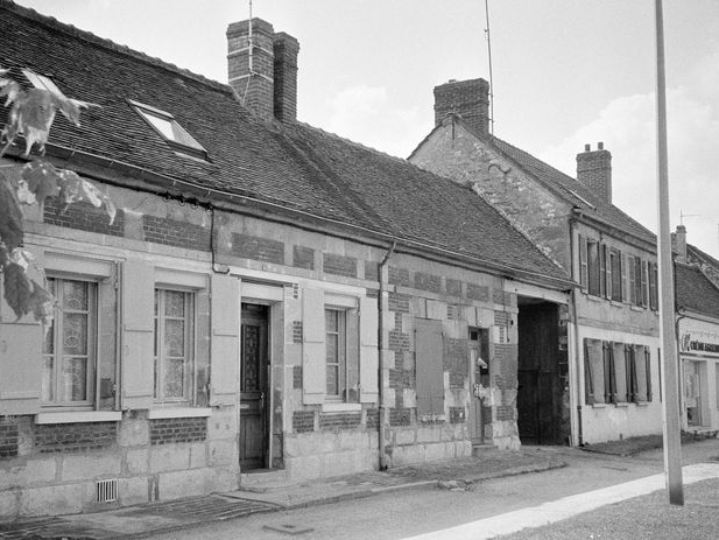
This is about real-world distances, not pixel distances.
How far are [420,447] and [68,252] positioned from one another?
806 centimetres

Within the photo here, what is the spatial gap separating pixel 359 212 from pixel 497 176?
9.32 metres

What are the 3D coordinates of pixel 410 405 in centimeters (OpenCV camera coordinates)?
(89, 234, 1566)

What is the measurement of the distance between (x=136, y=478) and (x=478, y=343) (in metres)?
9.33

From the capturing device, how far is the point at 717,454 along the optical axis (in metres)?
21.5

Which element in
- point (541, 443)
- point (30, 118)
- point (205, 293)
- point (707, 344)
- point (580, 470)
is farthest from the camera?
point (707, 344)

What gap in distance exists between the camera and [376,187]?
18106mm

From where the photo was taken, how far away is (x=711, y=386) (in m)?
32.8

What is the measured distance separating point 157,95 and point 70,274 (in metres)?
4.92

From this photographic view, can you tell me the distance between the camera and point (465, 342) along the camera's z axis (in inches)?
687

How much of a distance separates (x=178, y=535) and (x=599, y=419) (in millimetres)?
16219

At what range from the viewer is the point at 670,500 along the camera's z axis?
11.0 m

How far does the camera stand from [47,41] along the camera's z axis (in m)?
13.0

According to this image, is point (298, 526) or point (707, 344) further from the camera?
point (707, 344)

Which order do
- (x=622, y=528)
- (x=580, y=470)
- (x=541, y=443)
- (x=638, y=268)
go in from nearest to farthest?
(x=622, y=528) < (x=580, y=470) < (x=541, y=443) < (x=638, y=268)

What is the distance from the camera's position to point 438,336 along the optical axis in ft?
54.2

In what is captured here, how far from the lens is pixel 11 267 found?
3.08 m

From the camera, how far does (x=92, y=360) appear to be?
10.2 metres

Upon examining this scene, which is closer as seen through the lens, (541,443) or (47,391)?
(47,391)

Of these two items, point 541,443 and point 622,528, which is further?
point 541,443

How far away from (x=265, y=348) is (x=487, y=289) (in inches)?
268

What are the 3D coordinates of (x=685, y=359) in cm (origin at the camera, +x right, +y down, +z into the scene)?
(1127, 310, 3108)

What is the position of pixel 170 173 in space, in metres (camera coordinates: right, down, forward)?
(-2.29, -1.17, 11.07)
